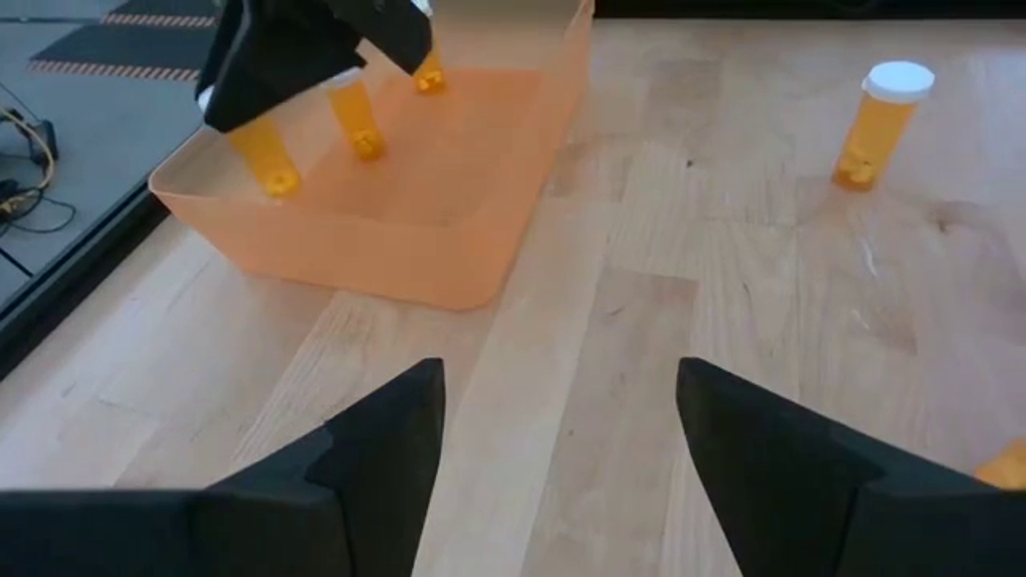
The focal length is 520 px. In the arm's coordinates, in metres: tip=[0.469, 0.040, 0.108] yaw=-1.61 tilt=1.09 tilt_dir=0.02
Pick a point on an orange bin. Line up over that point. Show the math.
Orange bin: pixel (396, 226)
Where the gripper would land: (580, 544)
Error right in the picture ~ -0.065 m
Error up in the picture ~ 0.106 m
Picture right, in the arm's axes = (cos(yaw), sin(yaw)) = (cos(-1.61), sin(-1.61)) = (-0.039, -0.999)
Picture up, in the arm's axes = (-sin(yaw), cos(yaw)) = (0.999, -0.039)
Move = error right * picture right + error up * picture up = -0.065 * (-0.039, -0.999) + 0.106 * (0.999, -0.039) = (0.108, 0.061) m
Goal = tip + move = (0.469, 0.040) + (0.108, 0.061) = (0.577, 0.101) m
Length of the move = sqrt(0.108**2 + 0.061**2) = 0.124 m
Lined up to begin with (within 0.02 m)? 0.124 >= 0.02, so no
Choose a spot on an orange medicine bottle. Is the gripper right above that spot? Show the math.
Orange medicine bottle: pixel (900, 80)
Where the gripper would land: (580, 544)
Error right in the picture ~ 0.166 m
Error up in the picture ~ 0.176 m
Picture right, in the arm's axes = (cos(yaw), sin(yaw)) = (cos(-1.61), sin(-1.61)) = (-0.039, -0.999)
Picture up, in the arm's axes = (-sin(yaw), cos(yaw)) = (0.999, -0.039)
Move = error right * picture right + error up * picture up = 0.166 * (-0.039, -0.999) + 0.176 * (0.999, -0.039) = (0.169, -0.173) m
Goal = tip + move = (0.469, 0.040) + (0.169, -0.173) = (0.638, -0.133) m
Length of the move = sqrt(0.169**2 + (-0.173)**2) = 0.242 m
Lined up (within 0.02 m)? 0.242 >= 0.02, so no
